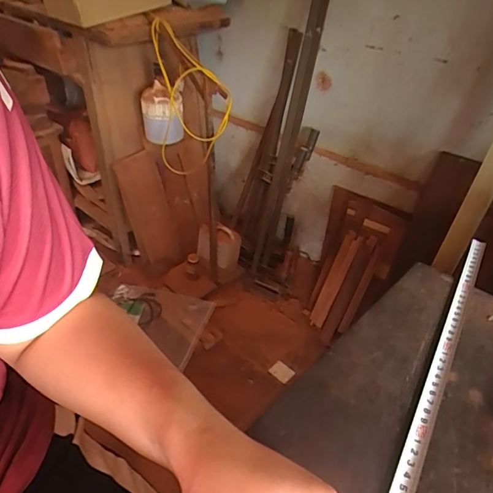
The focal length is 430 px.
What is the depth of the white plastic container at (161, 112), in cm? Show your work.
Opposite edges: (157, 78), (162, 145)
Physical size ≈ 22.8 cm
Apparent size = √((162 - 157)² + (145 - 78)²) = 67 px
Depth = focal length × physical size / apparent size = 430 × 22.8 / 67 = 146.3 cm
